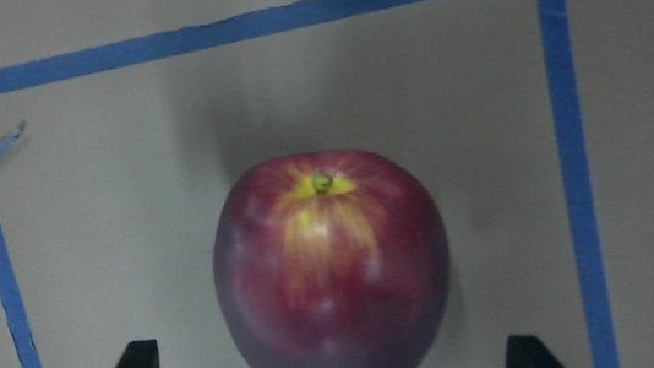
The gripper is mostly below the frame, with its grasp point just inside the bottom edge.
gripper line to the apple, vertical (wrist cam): up 1 inch
